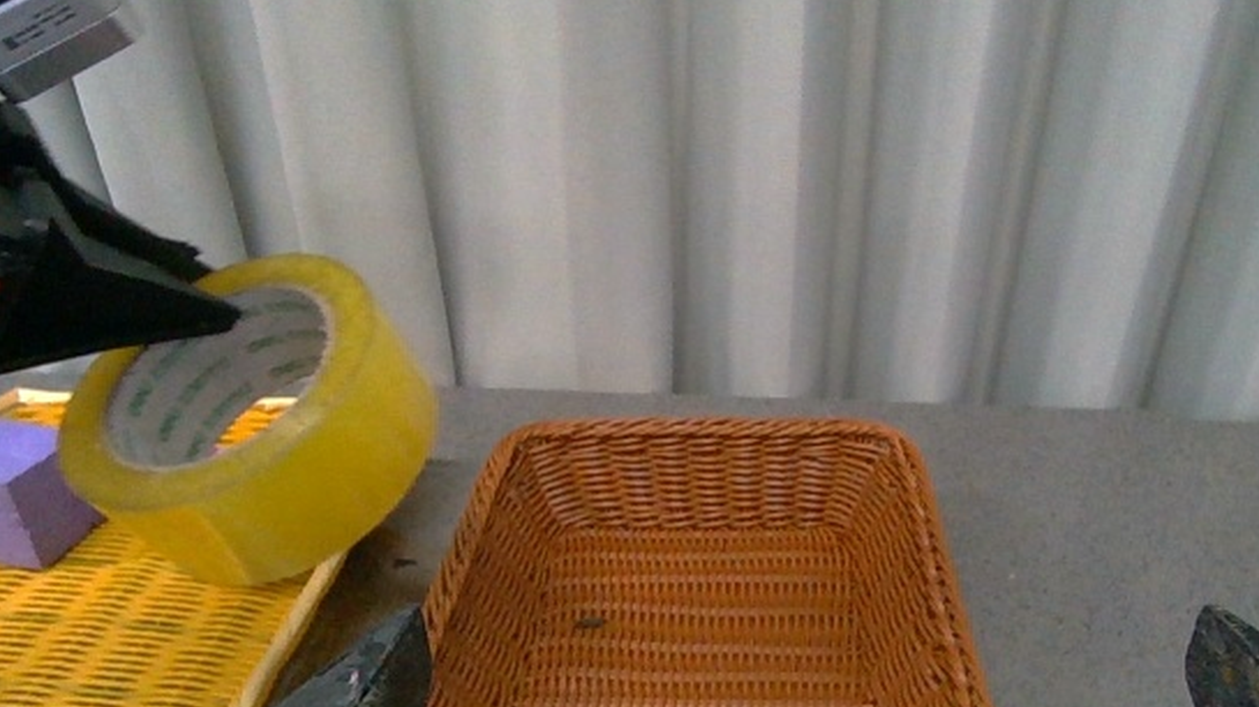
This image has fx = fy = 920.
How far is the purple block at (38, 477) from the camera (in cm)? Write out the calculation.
Real span ~ 8.2 cm
Edges: (38, 426), (38, 567)
Apparent span = 567 - 426 = 141 px
Distance from the camera = focal length * real span / apparent span = 920 * 8.2 / 141 = 53.5 cm
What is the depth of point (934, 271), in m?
0.68
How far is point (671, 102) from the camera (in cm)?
63.5
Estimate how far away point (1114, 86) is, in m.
0.61
